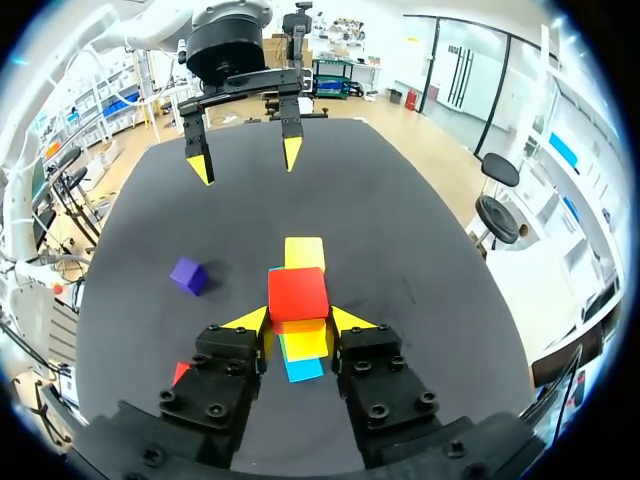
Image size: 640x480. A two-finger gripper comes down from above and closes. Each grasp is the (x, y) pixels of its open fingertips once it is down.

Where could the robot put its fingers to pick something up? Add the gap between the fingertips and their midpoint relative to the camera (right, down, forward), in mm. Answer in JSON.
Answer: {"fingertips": [[179, 302], [204, 258]], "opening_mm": 66, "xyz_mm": [-138, 57, 224]}

